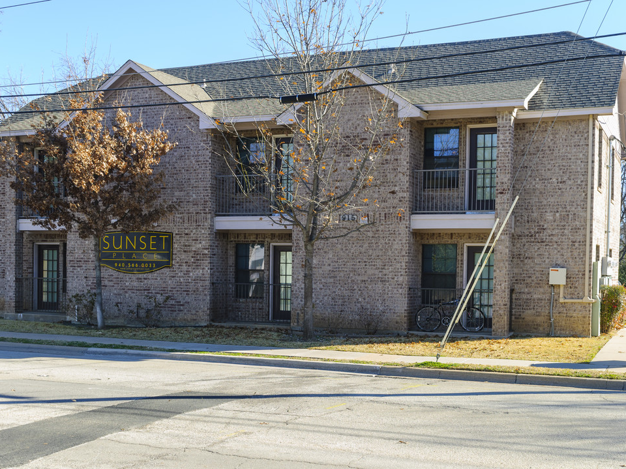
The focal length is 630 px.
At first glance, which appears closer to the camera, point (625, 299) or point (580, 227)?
point (580, 227)

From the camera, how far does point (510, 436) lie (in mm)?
6948

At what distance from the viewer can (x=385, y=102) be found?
579 inches

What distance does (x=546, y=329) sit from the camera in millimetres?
16397

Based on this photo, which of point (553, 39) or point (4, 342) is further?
point (553, 39)

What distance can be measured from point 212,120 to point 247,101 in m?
1.66

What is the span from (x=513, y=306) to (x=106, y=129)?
1205 cm

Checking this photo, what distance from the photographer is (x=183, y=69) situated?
23.7 m

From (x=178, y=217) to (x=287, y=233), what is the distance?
3.28 metres

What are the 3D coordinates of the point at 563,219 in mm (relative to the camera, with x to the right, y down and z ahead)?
(6414, -376, 16179)

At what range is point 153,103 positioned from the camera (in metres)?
19.2

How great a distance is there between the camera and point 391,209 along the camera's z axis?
1661 centimetres

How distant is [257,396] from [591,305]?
34.1 feet

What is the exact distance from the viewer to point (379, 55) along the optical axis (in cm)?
2046

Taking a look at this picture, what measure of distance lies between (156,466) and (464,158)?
13.3 meters

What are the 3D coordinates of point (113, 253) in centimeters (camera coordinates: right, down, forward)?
(-619, 60, 1965)

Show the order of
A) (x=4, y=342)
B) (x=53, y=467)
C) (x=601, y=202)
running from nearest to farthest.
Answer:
(x=53, y=467) < (x=4, y=342) < (x=601, y=202)

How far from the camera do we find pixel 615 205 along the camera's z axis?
2243 centimetres

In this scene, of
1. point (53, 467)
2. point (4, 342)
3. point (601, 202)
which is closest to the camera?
point (53, 467)

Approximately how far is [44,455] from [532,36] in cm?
1839

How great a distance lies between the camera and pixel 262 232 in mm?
19155

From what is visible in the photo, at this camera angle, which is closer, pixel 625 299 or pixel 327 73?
pixel 327 73

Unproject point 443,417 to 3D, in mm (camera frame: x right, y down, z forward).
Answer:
(1621, 2280, 7881)
